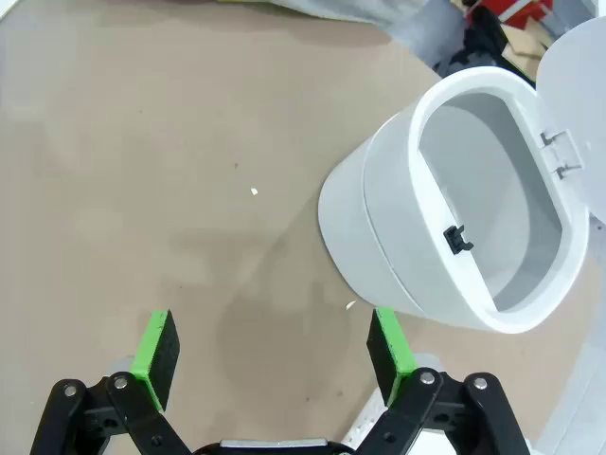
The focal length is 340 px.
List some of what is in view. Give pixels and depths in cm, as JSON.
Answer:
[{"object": "white bin", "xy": [397, 245], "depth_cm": 15.5}]

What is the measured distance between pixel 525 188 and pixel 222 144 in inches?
8.60

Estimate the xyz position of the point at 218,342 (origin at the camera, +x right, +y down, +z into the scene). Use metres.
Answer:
(-0.061, 0.077, 0.234)

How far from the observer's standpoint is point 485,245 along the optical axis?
0.245 meters

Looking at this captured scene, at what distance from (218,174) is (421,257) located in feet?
0.531

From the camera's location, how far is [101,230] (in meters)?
0.221

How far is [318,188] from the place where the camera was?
0.859ft

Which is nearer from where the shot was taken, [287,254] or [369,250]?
[369,250]

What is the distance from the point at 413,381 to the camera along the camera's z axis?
97 millimetres

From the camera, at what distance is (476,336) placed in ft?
0.934

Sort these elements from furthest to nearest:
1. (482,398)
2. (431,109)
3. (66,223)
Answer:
(66,223) → (431,109) → (482,398)

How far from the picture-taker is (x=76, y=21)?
22.3cm

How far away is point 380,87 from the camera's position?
0.284 meters

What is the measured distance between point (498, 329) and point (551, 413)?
0.336m

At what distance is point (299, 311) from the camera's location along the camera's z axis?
250mm

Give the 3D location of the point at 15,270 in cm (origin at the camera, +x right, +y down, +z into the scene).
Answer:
(-22.4, 2.8, 20.0)

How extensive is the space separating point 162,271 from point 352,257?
0.434 feet

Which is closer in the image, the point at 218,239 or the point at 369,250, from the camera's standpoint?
the point at 369,250
